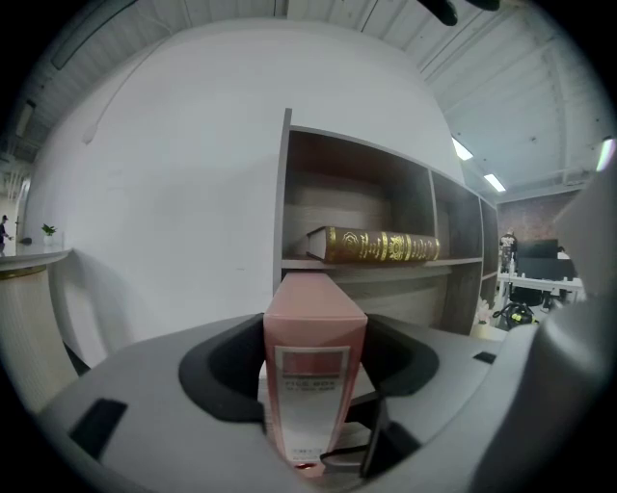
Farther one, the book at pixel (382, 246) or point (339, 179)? point (339, 179)
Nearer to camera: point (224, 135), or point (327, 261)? point (327, 261)
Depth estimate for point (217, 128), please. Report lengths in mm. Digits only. 297
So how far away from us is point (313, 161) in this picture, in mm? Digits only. 282
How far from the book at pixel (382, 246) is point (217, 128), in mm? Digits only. 496
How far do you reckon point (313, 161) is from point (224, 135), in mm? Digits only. 268
